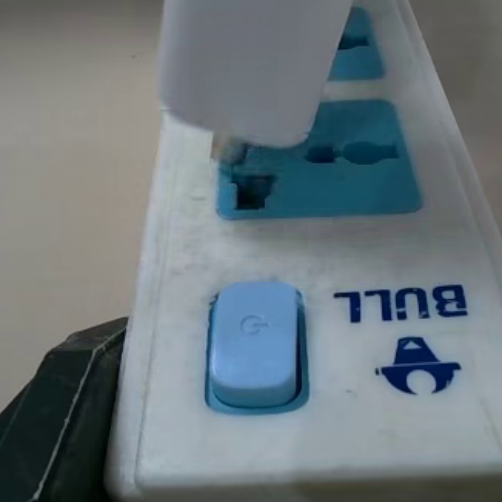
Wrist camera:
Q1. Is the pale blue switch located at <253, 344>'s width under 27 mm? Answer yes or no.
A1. yes

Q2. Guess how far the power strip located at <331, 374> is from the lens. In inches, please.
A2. 2.9 in

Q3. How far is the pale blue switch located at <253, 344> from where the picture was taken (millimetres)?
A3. 73 mm

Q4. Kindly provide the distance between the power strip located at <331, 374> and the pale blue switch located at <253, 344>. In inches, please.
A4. 0.4 in

